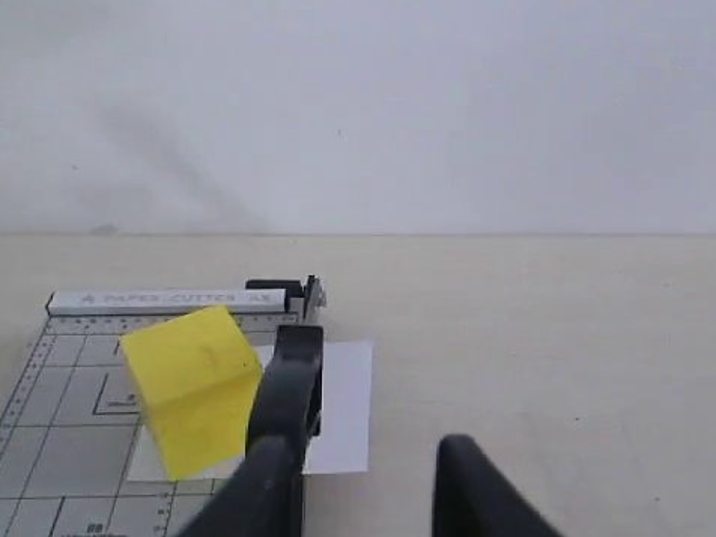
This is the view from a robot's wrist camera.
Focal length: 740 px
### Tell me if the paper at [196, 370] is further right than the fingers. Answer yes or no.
No.

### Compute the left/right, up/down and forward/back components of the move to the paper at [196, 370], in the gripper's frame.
0.086 m left, 0.101 m down, 0.245 m forward.

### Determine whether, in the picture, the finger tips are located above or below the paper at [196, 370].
Below.

